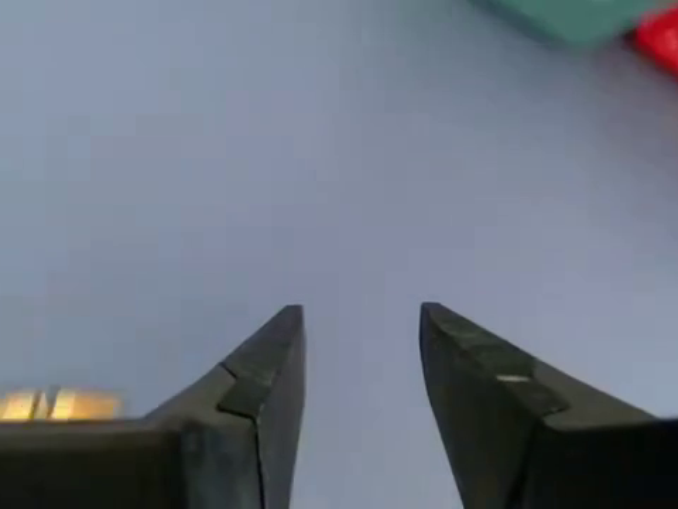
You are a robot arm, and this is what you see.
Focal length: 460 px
<question>How far from the camera would you say point column 19, row 259 is? Use cm. Reply in plain English.</question>
<answer>The camera is 14.5 centimeters from point column 19, row 259.</answer>
<question>What distance is there between point column 19, row 259 and point column 68, row 248? Use cm. Reply in plain English.</question>
<answer>They're about 1.5 centimeters apart.</answer>
<question>Given point column 615, row 53 and point column 13, row 284, return the one closer to the camera. Reply in plain English.</question>
<answer>Point column 13, row 284.</answer>
<question>How far does point column 68, row 248 lie from the point of view of this shot? Use cm. Reply in plain English.</question>
<answer>15.0 centimeters or so.</answer>
<question>depth of point column 288, row 103
Use cm. Reply in plain English.</question>
<answer>It's roughly 17.8 centimeters from the lens.</answer>
<question>How far from the camera would you say point column 319, row 376 is? Use cm. Reply in plain English.</question>
<answer>Close to 17.0 centimeters.</answer>
<question>Estimate the camera's range to point column 418, row 389. Use cm. Reply in plain English.</question>
<answer>Looks like 18.1 centimeters.</answer>
